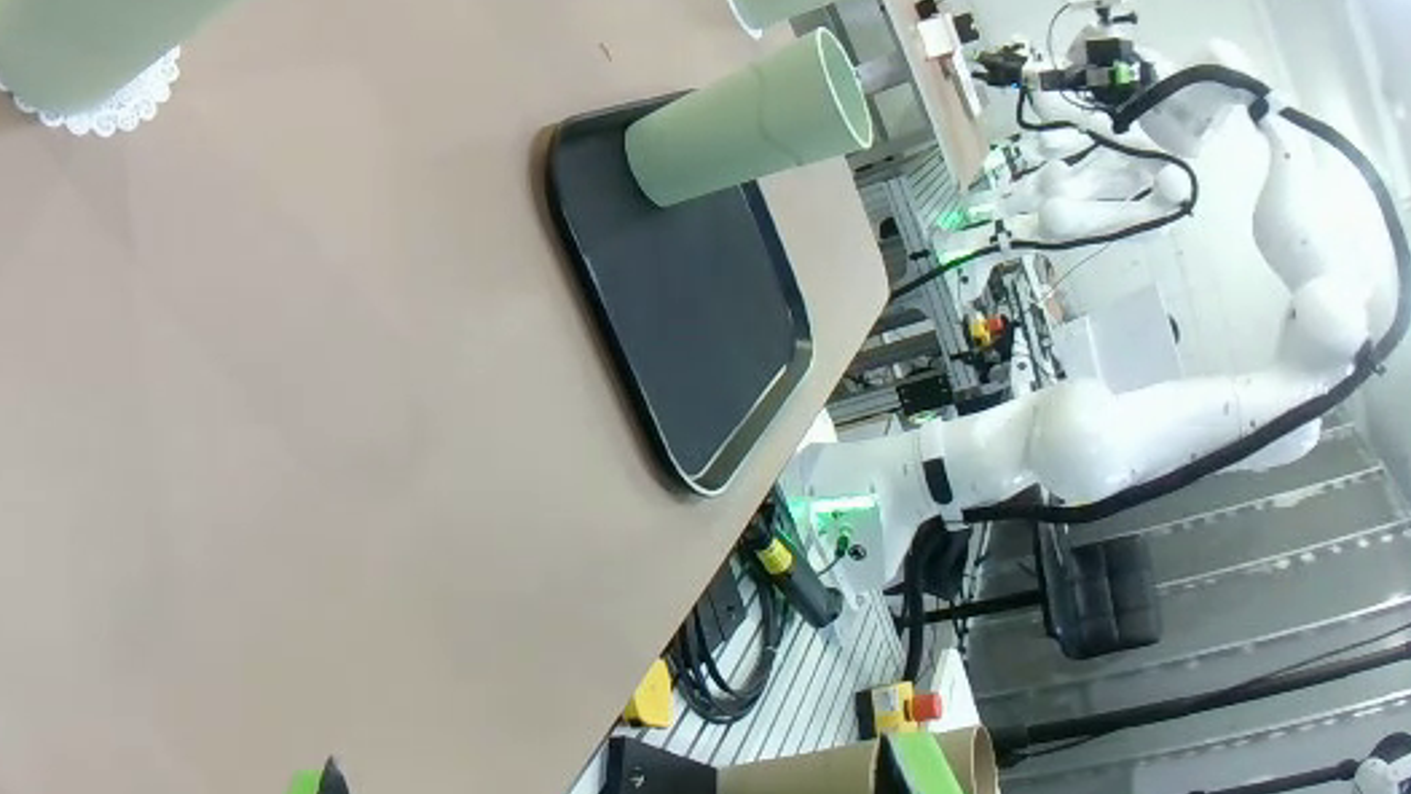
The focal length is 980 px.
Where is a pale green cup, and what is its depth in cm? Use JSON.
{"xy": [789, 111], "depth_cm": 58.2}
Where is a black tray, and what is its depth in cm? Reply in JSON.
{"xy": [693, 291], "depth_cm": 70.8}
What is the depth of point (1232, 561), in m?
3.85
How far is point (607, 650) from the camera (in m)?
0.52
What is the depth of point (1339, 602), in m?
3.33
